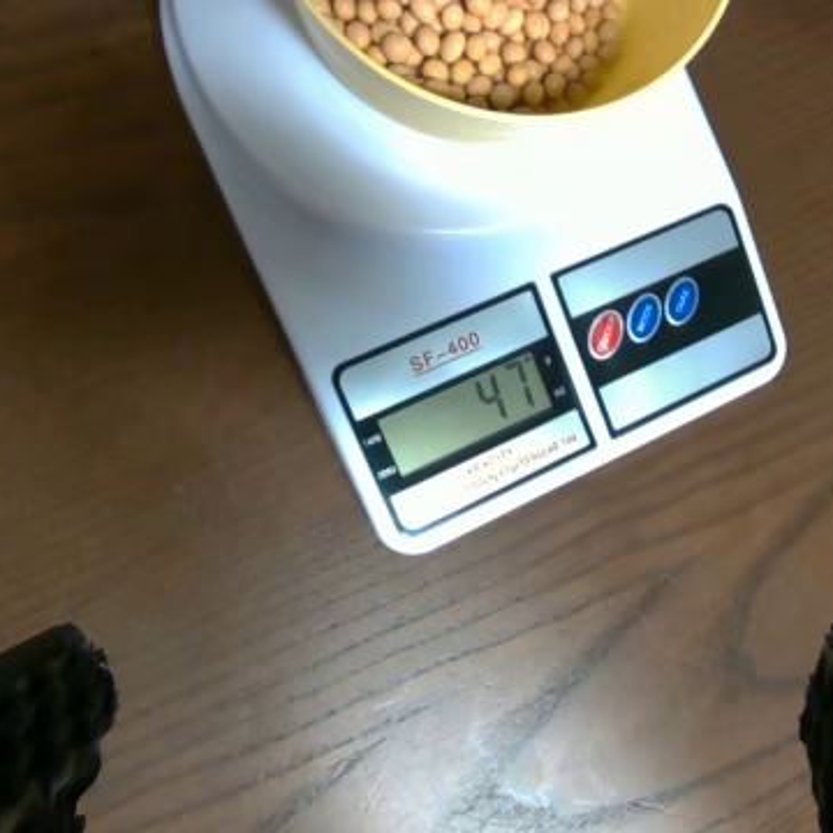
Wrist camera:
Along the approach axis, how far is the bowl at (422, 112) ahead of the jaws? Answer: 4.5 in from the fingertips.
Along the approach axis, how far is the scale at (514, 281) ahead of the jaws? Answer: 6.0 in from the fingertips.
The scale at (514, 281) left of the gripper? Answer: no
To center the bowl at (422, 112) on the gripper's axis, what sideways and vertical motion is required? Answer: The gripper should go 0.4 in left and 2.3 in up.
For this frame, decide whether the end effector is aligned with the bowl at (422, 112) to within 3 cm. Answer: no
